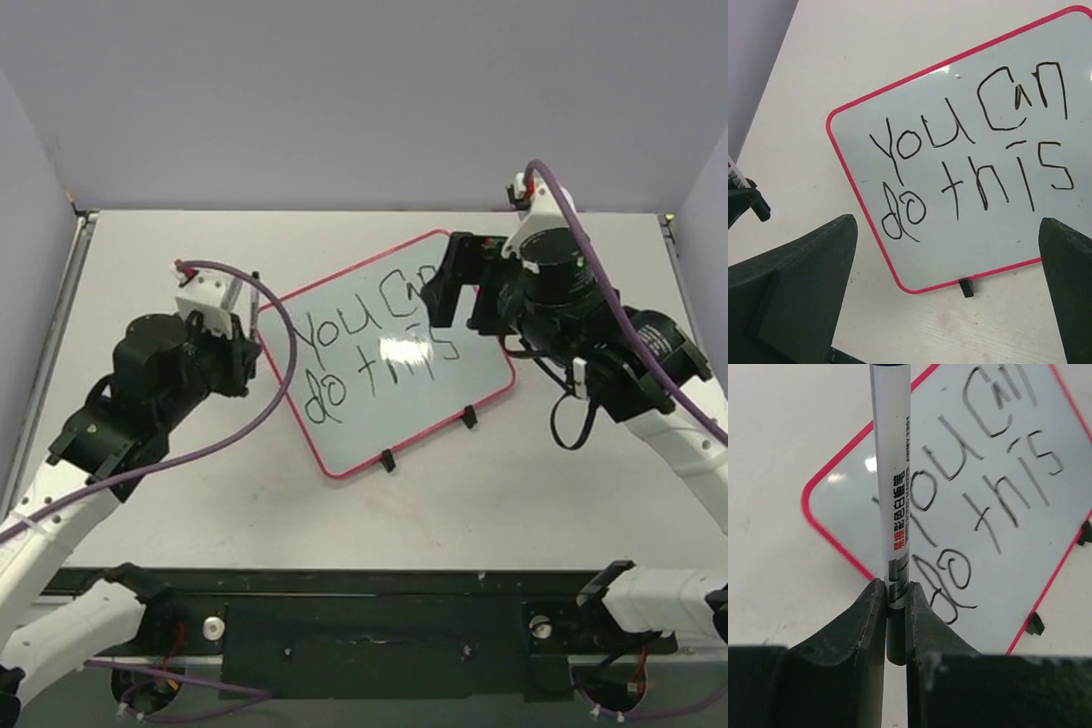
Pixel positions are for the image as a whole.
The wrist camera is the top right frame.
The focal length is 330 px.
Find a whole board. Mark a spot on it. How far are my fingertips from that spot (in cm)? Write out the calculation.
Where the fingertips would meet: pixel (946, 221), depth ≈ 14.9 cm
Whole board: pixel (1088, 190), depth ≈ 39.8 cm
Forward = object depth - fingertip depth = 39.8 - 14.9 = 24.9 cm
Right of the fingertips ≈ 16.7 cm
Down from the fingertips ≈ -0.8 cm
Straight-line distance = sqrt(forward^2 + right^2 + down^2) = sqrt(24.9^2 + 16.7^2 + (-0.8)^2) = 30.0 cm
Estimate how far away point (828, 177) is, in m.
0.610
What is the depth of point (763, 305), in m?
0.075
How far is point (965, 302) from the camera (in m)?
0.476
